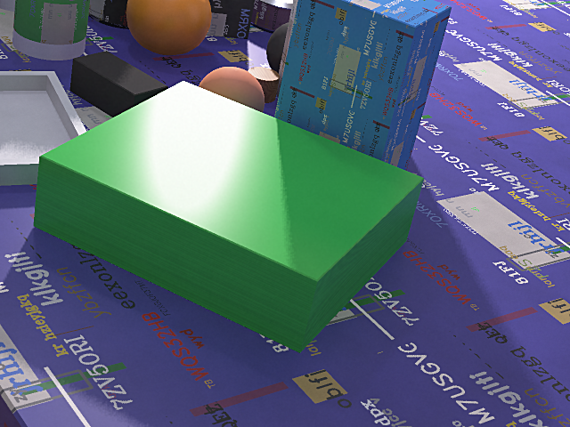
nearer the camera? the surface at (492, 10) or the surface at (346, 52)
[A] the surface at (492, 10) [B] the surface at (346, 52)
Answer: B
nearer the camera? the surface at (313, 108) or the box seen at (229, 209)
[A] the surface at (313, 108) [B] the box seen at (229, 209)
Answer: B
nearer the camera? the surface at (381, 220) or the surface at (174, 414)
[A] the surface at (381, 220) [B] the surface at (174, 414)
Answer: B
